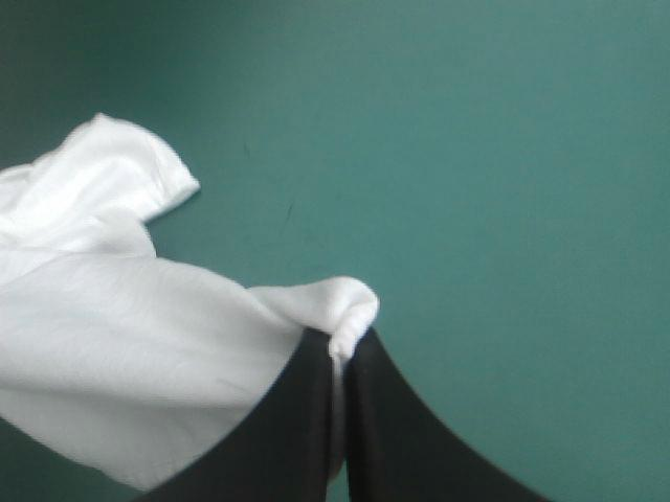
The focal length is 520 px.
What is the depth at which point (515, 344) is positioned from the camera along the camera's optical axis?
0.374 meters

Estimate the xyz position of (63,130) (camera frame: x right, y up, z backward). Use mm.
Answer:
(-186, 66, -360)

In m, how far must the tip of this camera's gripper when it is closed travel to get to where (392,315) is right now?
0.250

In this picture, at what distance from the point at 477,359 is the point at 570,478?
100mm

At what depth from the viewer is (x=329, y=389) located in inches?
3.64

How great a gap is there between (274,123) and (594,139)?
25.3 centimetres

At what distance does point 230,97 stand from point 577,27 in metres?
0.290

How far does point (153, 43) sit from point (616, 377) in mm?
414

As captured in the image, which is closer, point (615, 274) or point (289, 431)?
point (289, 431)

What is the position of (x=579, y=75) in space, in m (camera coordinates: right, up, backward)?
(0.199, 0.123, -0.424)

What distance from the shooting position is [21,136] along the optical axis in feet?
1.164

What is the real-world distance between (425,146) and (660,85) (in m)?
0.211

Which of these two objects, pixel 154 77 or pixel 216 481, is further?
pixel 154 77

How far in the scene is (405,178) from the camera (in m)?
0.388

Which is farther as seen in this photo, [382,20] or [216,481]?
[382,20]

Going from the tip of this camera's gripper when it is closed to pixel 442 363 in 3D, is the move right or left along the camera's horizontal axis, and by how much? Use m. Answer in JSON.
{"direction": "right", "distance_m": 0.075}

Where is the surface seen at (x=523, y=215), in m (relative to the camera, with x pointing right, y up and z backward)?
(0.145, 0.008, -0.395)

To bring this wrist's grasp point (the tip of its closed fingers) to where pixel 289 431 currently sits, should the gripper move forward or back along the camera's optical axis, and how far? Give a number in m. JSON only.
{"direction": "back", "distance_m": 0.046}

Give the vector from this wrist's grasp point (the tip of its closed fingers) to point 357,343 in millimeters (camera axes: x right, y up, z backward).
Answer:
(4, 8, 15)

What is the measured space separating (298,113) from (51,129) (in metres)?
0.171

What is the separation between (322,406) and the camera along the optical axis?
0.085m

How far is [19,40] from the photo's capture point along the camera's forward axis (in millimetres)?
366

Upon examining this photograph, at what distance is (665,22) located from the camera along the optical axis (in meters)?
0.444

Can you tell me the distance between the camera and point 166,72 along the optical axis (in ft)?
1.238

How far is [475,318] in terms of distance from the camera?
1.229 feet
